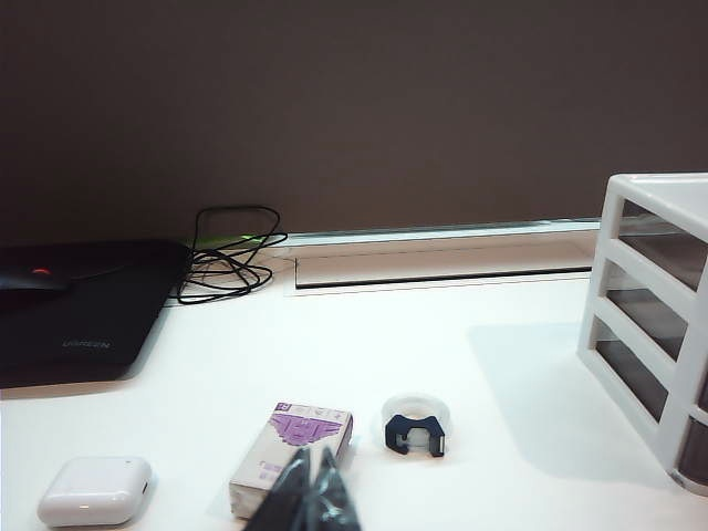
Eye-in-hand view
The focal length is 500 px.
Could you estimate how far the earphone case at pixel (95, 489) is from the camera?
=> 28.1 cm
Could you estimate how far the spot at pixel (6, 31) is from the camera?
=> 52.3 cm
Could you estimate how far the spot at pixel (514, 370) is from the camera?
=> 42.0 cm
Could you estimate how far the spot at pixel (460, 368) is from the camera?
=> 42.0 cm
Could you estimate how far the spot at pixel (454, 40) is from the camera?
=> 56.8 cm
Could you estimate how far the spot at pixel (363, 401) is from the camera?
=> 38.4 cm
